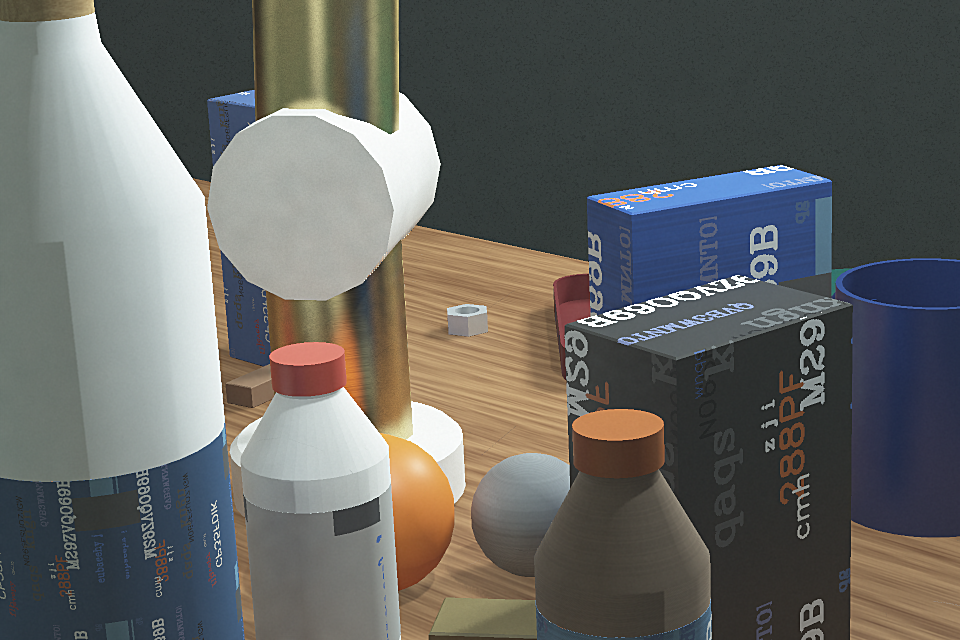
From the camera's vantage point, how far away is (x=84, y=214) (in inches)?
23.39

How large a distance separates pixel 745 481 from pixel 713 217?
0.125 metres

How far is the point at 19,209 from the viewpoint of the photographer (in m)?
0.593

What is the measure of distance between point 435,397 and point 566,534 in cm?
51.4

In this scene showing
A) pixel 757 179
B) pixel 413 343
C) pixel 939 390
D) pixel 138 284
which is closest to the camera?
pixel 138 284

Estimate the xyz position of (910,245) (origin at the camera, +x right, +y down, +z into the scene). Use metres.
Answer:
(0.797, -0.138, 3.615)

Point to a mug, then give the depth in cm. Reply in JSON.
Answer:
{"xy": [905, 395], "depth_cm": 90.5}

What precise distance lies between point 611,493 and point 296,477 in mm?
175

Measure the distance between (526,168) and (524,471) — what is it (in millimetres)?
2681

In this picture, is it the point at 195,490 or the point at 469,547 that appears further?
the point at 469,547

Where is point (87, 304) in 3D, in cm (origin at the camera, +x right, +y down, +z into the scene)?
(-12.0, -0.5, 59.8)

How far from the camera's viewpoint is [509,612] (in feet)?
2.665

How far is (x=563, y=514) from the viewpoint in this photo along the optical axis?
2.113ft

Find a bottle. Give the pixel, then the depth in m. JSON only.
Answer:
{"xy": [621, 543], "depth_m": 0.629}

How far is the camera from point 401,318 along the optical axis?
3.169 feet

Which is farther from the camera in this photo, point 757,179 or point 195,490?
point 757,179

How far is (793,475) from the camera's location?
2.438 ft

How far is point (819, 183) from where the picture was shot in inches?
32.21

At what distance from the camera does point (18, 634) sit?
25.01 inches
